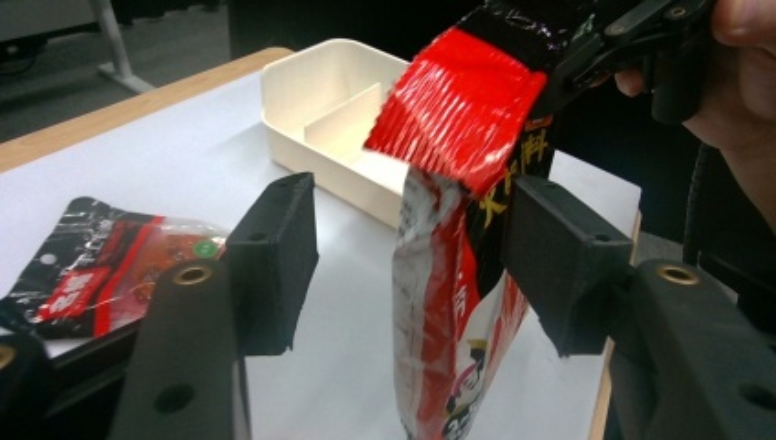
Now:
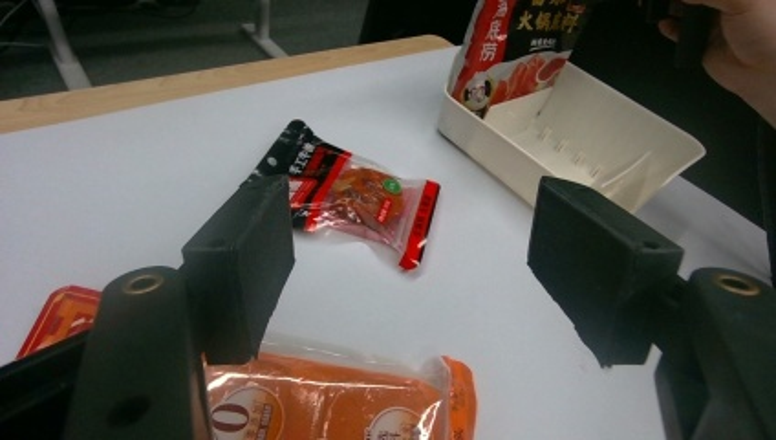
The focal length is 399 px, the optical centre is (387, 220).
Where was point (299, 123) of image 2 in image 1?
[84, 201]
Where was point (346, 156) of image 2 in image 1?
[155, 224]
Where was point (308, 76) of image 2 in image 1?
[112, 132]
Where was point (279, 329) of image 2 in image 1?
out of view
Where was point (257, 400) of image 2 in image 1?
out of view
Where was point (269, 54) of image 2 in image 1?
[137, 91]
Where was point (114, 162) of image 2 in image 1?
out of view
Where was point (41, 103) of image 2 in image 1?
out of view
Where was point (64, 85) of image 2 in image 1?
out of view
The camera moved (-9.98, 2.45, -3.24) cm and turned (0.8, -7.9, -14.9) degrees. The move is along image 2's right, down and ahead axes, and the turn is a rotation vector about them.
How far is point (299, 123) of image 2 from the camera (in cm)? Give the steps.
In image 1: (84, 201)
Lens distortion: small
Corrected for the turn = (84, 201) rotated by (-0.8, 7.9, 14.9) degrees = (175, 144)
Parallax in x = 175 − 299 = -124 px
Pixels from centre = 175 − 387 = -212 px
Depth = (focal length × move right − pixels from centre × move ahead) / parallax = (399 × (-9.98) − (-212) × (-3.24)) / (-124) = (-3982.02 − 686.88) / (-124) = -4668.9 / (-124) = 37.7 cm
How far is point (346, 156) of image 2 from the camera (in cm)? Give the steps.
In image 1: (155, 224)
Lens distortion: small
Corrected for the turn = (155, 224) rotated by (-0.8, 7.9, 14.9) degrees = (229, 180)
Parallax in x = 229 − 346 = -117 px
Pixels from centre = 229 − 387 = -158 px
Depth = (focal length × move right − pixels from centre × move ahead) / parallax = (399 × (-9.98) − (-158) × (-3.24)) / (-117) = (-3982.02 − 511.92) / (-117) = -4493.94 / (-117) = 38.4 cm
